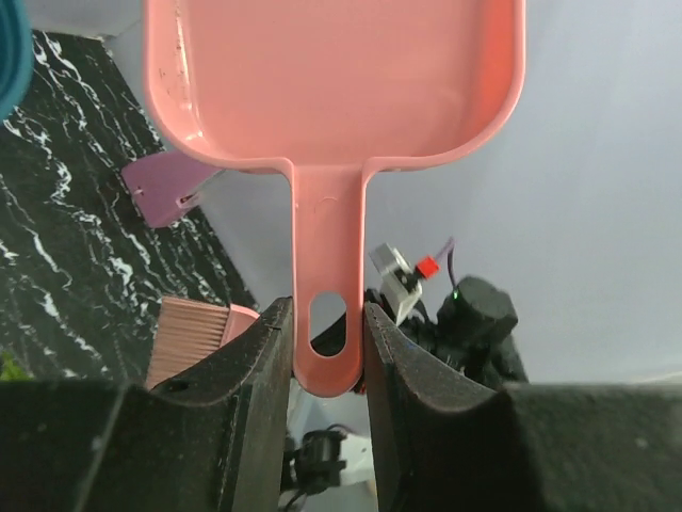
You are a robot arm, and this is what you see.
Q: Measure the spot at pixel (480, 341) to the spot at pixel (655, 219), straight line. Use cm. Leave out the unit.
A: 46.5
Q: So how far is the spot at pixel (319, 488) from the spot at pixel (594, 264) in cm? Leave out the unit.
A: 60.2
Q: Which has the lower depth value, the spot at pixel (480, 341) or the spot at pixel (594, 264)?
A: spot at pixel (480, 341)
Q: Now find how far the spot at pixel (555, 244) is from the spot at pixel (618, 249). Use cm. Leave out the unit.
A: 10.3
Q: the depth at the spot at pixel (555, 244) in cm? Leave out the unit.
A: 72.9
